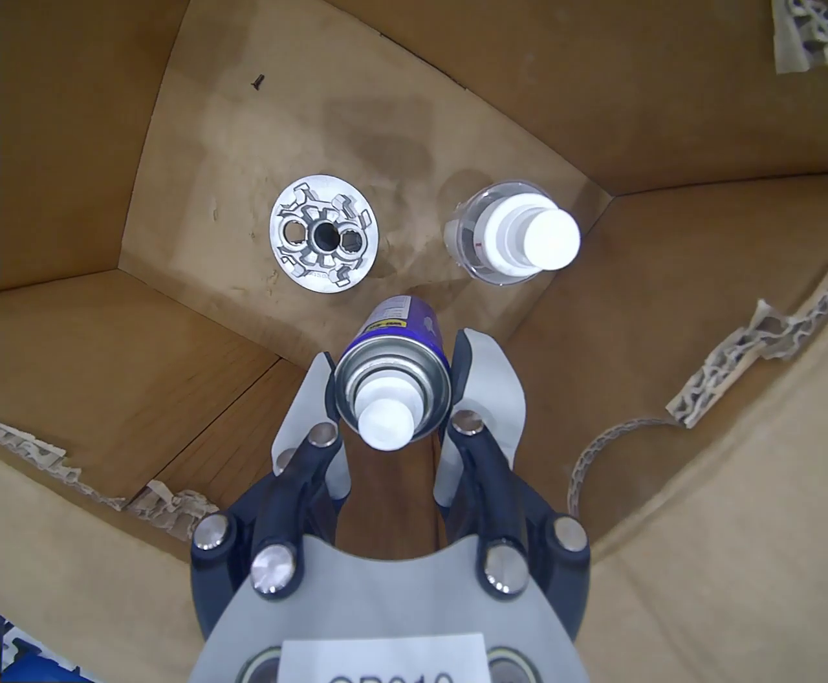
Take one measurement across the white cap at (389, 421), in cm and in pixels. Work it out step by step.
Real size ≈ 2.3 cm
Edges: (389, 369), (389, 450)
Size in pixels = 450 − 369 = 81 px
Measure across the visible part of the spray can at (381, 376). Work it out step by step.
Real size ≈ 3.8 cm
Edges: (334, 389), (446, 359)
Size in pixels = √((446 − 334)² + (389 − 359)²) = 116 px
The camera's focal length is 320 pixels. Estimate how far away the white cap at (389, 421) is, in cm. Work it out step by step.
Depth = focal length × real size ÷ size in pixels = 320 × 2.3 ÷ 81 = 9.1 cm
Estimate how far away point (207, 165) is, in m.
0.20
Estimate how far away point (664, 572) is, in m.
0.10
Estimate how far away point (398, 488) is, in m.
0.20
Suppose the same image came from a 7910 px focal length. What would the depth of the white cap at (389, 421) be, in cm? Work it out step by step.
Depth = focal length × real size ÷ size in pixels = 7910 × 2.3 ÷ 81 = 224.6 cm
